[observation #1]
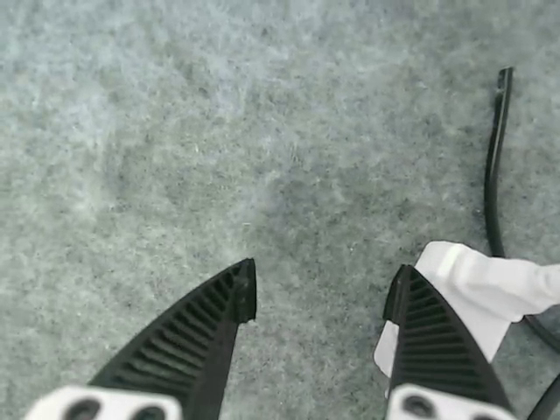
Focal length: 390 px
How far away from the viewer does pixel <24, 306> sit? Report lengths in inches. Estimated at 5.7in.
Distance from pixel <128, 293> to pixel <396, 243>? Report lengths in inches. Best guess: 3.9in.
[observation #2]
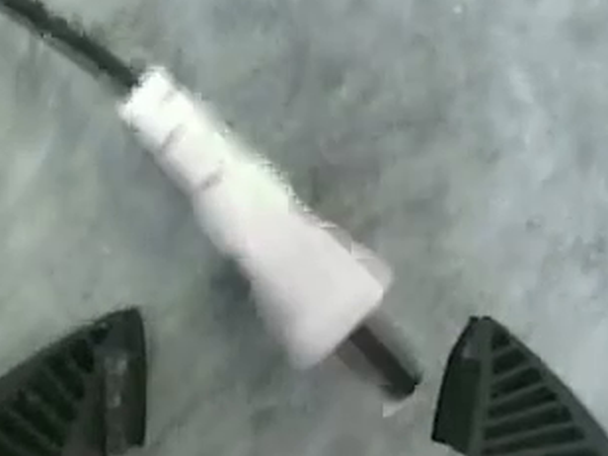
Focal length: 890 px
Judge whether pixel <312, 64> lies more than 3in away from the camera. yes
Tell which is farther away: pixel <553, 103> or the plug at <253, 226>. Pixel <553, 103>, it's more distant.
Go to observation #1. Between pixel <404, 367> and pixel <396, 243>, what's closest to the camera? Pixel <404, 367> sits closer.
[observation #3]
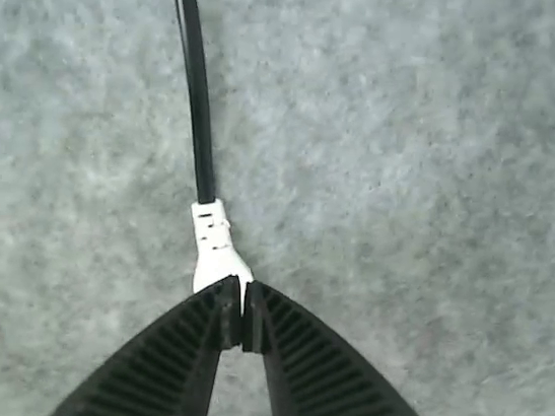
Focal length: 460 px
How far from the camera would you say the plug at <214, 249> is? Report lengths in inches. The depth is 5.8in.
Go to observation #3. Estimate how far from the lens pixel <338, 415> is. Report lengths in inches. 3.2in or so.
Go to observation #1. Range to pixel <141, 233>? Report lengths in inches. Roughly 5.6in.
